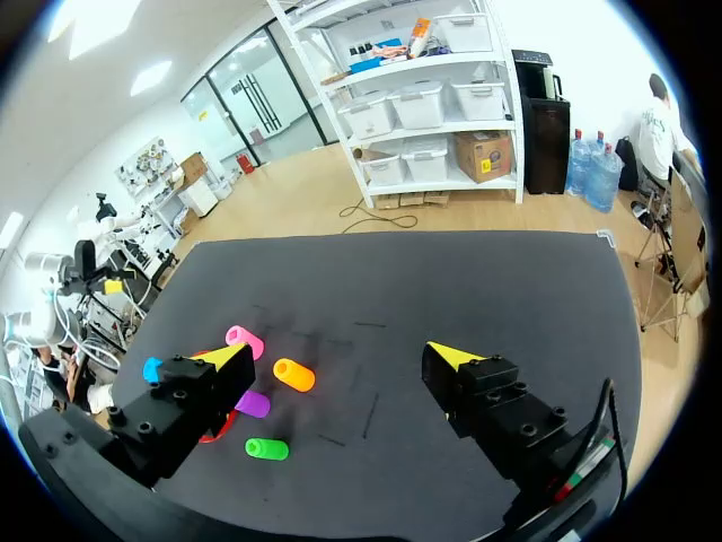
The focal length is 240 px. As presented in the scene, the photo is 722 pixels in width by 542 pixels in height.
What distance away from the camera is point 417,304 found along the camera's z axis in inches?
11.97

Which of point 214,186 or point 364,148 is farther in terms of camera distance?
point 214,186

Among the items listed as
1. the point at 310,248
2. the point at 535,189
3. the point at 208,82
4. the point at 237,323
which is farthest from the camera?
the point at 208,82

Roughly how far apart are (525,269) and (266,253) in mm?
502

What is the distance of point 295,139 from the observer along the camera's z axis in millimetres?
3217

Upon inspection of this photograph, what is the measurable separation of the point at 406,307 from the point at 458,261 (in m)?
0.10

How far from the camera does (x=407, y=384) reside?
240 mm

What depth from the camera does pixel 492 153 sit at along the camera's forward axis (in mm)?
1078

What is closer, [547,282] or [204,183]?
[547,282]

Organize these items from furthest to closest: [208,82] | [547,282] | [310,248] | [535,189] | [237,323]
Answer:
[208,82]
[535,189]
[310,248]
[237,323]
[547,282]

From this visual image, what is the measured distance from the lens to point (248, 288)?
0.46 metres

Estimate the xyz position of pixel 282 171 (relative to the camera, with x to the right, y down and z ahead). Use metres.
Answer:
(-0.906, -1.308, 3.122)

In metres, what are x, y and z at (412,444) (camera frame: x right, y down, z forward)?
(0.069, 0.190, 0.191)

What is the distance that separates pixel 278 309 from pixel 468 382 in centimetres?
36.7

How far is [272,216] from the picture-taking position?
7.415 feet

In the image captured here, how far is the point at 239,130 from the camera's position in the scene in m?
3.11

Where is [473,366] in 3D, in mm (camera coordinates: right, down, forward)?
(46, 37, 72)

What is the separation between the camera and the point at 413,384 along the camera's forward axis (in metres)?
0.24

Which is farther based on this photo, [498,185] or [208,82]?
[208,82]

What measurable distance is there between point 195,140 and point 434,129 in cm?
403.2

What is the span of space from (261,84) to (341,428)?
3726 mm

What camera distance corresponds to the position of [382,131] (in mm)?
1220

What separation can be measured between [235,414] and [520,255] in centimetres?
48.4
